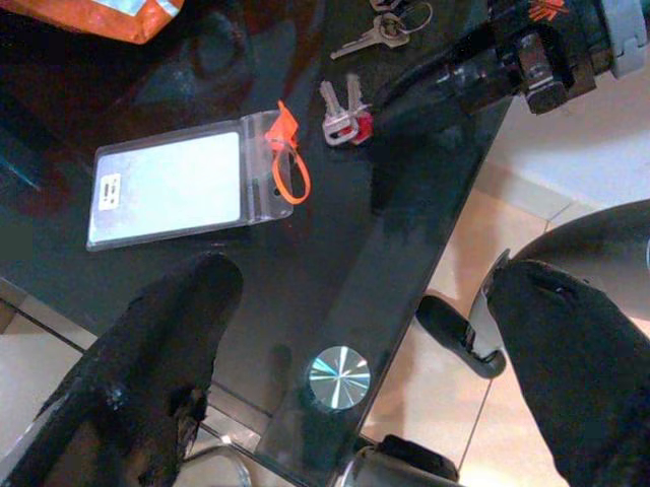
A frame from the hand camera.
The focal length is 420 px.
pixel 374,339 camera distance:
8.7 in
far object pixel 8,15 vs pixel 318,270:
Pixel 8,15
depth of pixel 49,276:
8.7 in
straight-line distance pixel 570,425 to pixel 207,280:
2.8 in
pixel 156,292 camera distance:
3.0 in
